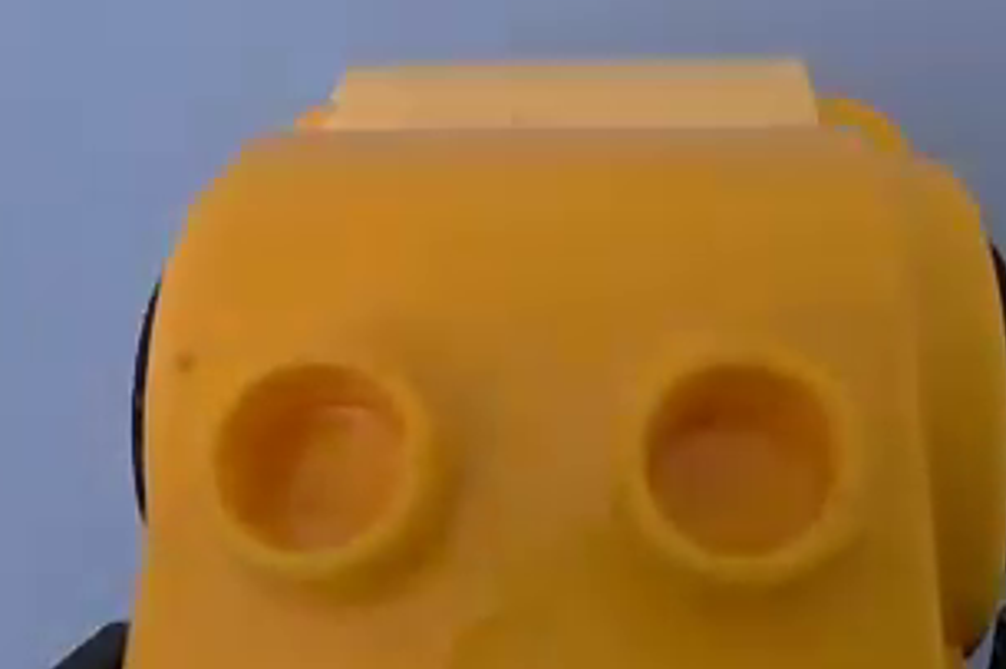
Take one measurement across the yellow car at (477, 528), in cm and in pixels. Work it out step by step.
Physical size ≈ 4.5 cm
Opposite edges: (146, 528), (1004, 528)
Apparent size = 1004 - 146 = 858 px
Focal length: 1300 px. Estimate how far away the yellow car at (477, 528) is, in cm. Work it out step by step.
Depth = focal length * physical size / apparent size = 1300 * 4.5 / 858 = 6.8 cm
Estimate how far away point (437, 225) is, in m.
0.067
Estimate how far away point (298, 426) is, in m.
0.065
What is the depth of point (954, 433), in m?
0.070
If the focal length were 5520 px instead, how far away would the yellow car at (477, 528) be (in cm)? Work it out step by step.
Depth = focal length * physical size / apparent size = 5520 * 4.5 / 858 = 29.0 cm
